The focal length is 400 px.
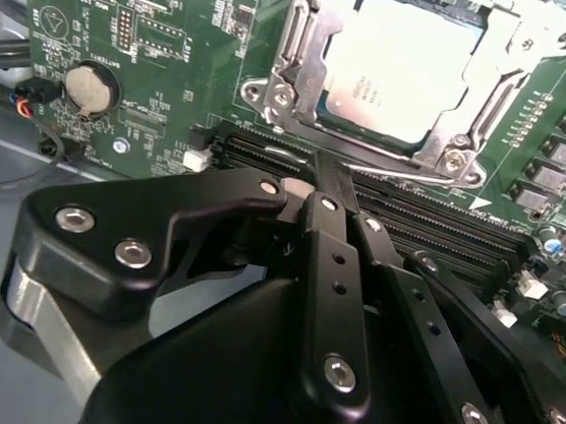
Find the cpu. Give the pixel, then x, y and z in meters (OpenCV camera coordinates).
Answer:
(401, 68), at (0.041, -0.049, 0.135)

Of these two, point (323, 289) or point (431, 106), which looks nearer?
point (323, 289)

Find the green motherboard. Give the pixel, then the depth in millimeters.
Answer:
[178,16], 150 millimeters

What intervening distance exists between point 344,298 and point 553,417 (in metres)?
0.046

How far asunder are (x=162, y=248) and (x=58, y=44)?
13.9 cm

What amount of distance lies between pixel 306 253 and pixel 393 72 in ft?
0.260

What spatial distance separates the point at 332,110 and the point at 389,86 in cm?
2.2

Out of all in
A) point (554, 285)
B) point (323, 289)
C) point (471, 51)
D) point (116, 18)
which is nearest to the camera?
point (323, 289)

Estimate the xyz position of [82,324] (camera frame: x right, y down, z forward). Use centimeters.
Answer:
(-3.2, 1.8, 6.7)

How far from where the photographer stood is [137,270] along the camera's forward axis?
0.069 metres

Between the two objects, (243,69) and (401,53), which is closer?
(401,53)

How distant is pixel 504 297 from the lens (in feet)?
0.569

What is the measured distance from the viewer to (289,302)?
0.273 feet

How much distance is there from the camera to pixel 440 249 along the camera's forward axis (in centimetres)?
17.9

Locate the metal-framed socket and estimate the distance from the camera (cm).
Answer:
(421, 57), 13.1 cm

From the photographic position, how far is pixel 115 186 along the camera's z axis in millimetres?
84

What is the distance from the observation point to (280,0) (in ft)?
0.456

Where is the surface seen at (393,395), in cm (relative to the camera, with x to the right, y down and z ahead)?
(2.0, 3.4, 7.4)

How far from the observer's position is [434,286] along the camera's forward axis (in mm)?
108

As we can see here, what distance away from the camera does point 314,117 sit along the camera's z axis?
0.153m
